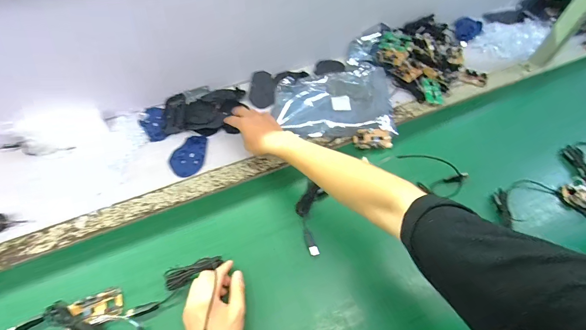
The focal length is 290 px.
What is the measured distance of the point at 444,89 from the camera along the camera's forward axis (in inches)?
30.60

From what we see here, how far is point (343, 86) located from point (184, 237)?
0.531 m

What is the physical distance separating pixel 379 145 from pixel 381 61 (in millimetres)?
324

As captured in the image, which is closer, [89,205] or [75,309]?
[75,309]

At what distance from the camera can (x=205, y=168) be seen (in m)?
0.614

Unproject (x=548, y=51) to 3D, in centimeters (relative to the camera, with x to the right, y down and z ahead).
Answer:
(78.9, -35.1, 89.5)

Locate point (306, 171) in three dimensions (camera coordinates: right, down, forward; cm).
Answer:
(2.2, 1.0, 49.0)

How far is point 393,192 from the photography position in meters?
0.364

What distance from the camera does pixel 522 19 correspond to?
117.0 centimetres

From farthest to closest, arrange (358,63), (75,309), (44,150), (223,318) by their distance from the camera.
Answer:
(358,63) > (44,150) > (75,309) > (223,318)

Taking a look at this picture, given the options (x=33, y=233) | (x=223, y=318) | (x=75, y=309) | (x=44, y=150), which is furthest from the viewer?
(x=44, y=150)

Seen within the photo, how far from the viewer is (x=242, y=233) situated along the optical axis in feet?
2.083

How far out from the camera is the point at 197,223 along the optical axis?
62.7 cm

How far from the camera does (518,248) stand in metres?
0.250

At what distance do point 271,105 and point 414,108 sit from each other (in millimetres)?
365

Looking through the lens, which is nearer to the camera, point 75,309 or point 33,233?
point 75,309

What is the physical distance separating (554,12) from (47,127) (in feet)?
6.127

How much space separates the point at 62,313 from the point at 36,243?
15.8cm

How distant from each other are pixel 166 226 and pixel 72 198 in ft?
0.591

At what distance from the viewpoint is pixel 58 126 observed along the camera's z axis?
637 mm

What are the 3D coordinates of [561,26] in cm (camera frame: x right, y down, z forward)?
(79.4, -41.1, 85.7)

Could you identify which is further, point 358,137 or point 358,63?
point 358,63

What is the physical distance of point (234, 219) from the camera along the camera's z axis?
63.9 cm
